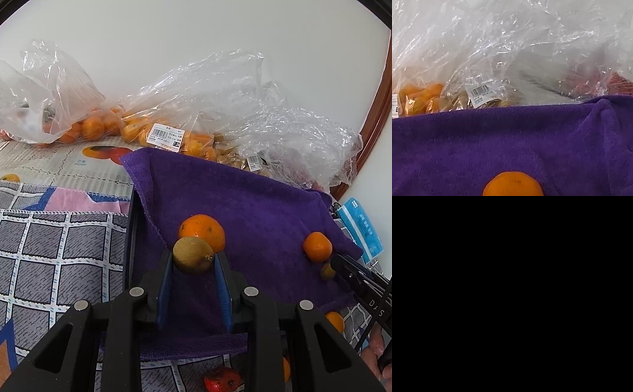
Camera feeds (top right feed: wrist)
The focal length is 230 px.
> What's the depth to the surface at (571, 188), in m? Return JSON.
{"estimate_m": 0.171}
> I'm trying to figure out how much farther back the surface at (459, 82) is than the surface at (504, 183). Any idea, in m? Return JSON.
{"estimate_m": 0.160}
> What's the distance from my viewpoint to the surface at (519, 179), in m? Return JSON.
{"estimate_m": 0.142}
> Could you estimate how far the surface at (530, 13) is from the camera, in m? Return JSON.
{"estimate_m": 0.248}
